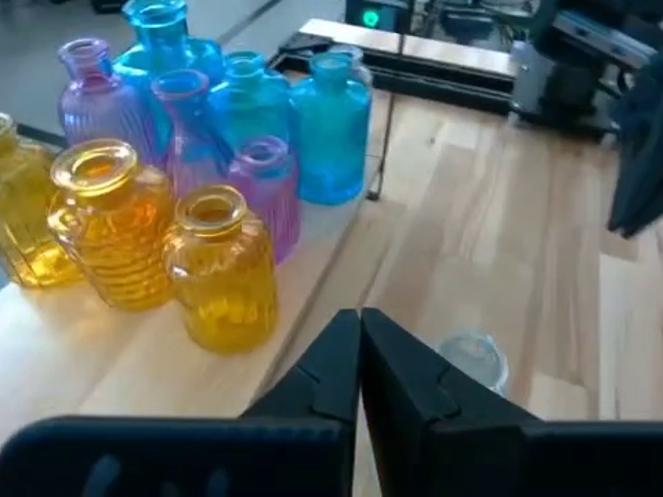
Q: Depth of the surface at <286, 276> from the viewer in cm?
A: It's about 32.2 cm away.
Q: quick check: the surface at <37, 478> or the surface at <511, 314> closer to cam?
A: That's the surface at <37, 478>.
Q: Which is farther from the spot the photo was taken from, the surface at <623, 123> or the surface at <460, 291>?
A: The surface at <460, 291> is farther.
Q: From where this photo was taken, how far away is the surface at <86, 29> in cm?
A: It's about 286.9 cm away.
Q: what's the real distance the surface at <86, 29> to the surface at <333, 341>
Use cm.
A: Somewhere around 352.2 cm.
Q: what is distance of the surface at <333, 341> to the camera
Use cm.
A: About 8.3 cm.
